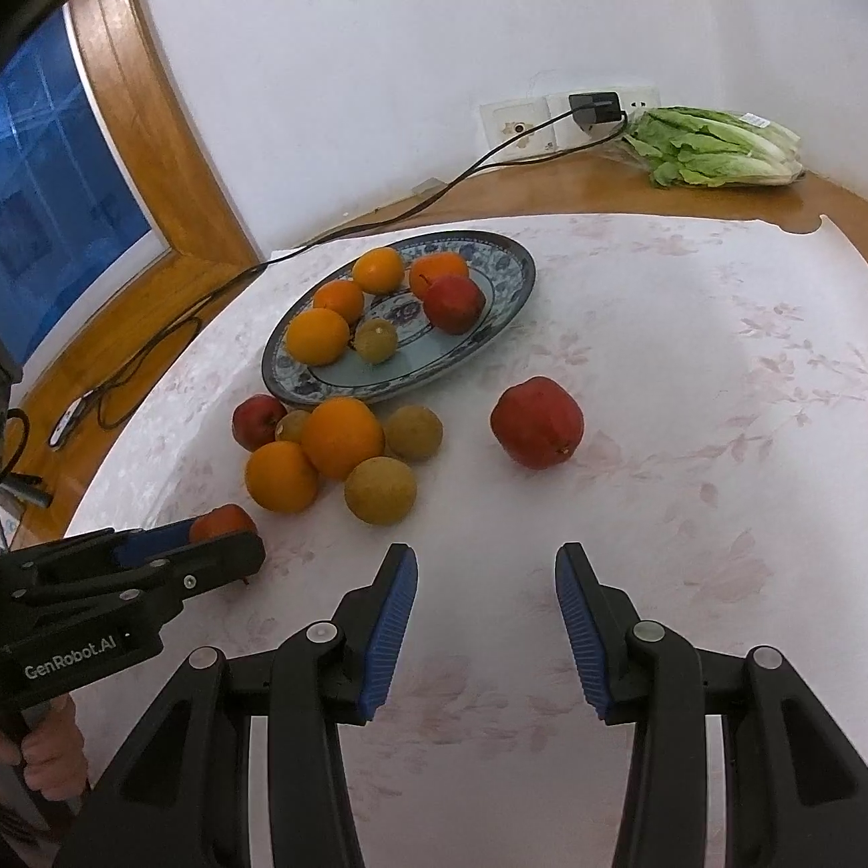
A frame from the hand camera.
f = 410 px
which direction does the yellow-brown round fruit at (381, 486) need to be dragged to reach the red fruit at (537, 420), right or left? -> right
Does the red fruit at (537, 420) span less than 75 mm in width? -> yes
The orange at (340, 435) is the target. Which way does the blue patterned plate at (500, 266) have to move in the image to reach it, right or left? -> left
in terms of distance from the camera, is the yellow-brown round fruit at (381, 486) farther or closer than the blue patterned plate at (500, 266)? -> closer
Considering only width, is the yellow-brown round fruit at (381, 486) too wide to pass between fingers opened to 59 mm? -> no
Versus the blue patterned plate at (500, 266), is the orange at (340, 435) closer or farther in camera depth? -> closer
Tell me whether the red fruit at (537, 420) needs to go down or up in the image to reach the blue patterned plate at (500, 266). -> up
